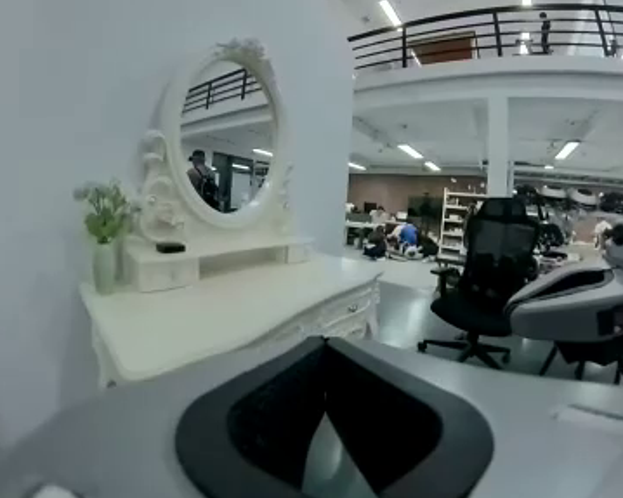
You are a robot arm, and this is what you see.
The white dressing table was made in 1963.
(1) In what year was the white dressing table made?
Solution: The white dressing table was made in 1963.
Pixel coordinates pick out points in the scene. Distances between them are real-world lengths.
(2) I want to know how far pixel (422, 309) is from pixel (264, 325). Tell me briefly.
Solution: It comes to 2.493 m.
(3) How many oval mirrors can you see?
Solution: Just one
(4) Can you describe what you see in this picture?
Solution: A white vanity with an ornate mirror and a vase of flowers stands against a pale wall, with a black office chair and a busy workspace with people and a railed upper level beyond it.
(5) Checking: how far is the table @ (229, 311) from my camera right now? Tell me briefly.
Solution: It's roughly 0.614 m from the lens.
